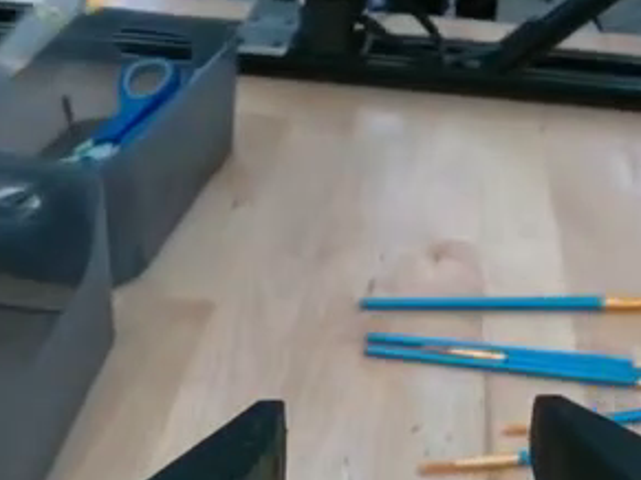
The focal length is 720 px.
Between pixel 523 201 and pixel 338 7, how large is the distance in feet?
0.766

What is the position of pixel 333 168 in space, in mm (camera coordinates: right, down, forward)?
(9, -48, 489)

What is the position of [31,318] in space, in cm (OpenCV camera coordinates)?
(-14.6, 4.0, 36.3)

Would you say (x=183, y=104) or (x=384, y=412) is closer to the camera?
(x=384, y=412)

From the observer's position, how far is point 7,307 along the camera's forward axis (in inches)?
14.51

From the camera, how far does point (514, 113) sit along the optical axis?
56.3 cm

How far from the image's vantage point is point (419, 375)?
13.18 inches

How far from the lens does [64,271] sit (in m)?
0.362

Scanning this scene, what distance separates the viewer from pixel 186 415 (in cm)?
31.4

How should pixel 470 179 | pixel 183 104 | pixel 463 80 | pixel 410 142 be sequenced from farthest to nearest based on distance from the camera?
pixel 463 80
pixel 410 142
pixel 470 179
pixel 183 104

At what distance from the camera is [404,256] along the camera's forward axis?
0.412 metres

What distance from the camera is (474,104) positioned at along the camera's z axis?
573 mm

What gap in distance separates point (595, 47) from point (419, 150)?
267 mm

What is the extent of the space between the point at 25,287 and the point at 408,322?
199mm

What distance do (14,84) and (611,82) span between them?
0.442m

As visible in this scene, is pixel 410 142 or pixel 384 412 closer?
pixel 384 412

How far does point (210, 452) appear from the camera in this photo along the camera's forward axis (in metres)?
0.083

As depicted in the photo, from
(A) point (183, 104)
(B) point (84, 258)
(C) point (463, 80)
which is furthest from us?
(C) point (463, 80)

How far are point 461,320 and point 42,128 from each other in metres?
0.319

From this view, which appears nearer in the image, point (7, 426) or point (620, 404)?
point (7, 426)

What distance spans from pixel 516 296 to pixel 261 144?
220mm

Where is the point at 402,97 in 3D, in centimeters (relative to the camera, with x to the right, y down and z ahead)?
(6.6, -11.3, 58.1)

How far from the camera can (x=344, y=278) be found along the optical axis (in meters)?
0.394
